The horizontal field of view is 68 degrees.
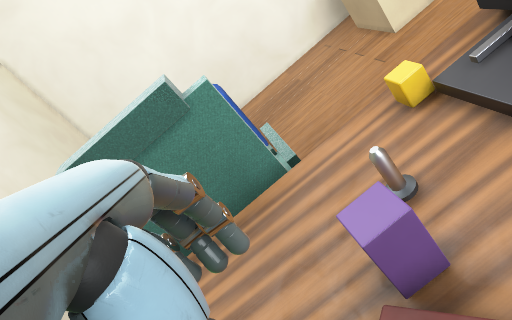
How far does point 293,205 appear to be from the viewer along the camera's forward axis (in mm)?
642

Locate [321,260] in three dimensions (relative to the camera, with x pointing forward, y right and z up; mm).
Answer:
(518, 89, -137)

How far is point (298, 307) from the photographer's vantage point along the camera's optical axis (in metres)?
0.488

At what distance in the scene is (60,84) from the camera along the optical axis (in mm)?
2909

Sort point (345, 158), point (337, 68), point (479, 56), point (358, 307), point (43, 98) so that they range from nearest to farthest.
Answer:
point (358, 307) → point (479, 56) → point (345, 158) → point (337, 68) → point (43, 98)

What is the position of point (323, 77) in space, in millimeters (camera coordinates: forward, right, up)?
(2715, 481, 588)

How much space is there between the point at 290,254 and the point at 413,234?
0.230 meters

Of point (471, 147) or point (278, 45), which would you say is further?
point (278, 45)

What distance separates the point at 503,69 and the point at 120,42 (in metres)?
2.853

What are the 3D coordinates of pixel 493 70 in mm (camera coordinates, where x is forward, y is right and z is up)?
(525, 327, 123)

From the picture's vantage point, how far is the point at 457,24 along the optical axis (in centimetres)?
210.1

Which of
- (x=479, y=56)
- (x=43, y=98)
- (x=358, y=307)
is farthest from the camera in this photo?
(x=43, y=98)

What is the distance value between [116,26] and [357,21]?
71.12 inches

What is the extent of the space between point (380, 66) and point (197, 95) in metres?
1.861

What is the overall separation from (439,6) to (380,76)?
2.076 feet

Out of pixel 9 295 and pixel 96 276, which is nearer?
pixel 9 295

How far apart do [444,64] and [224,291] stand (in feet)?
1.723

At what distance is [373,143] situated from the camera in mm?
622

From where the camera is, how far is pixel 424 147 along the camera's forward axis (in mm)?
543

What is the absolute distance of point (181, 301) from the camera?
105 mm

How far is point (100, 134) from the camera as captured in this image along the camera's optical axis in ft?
2.418

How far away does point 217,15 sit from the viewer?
2.991 metres

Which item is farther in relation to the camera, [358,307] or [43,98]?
[43,98]
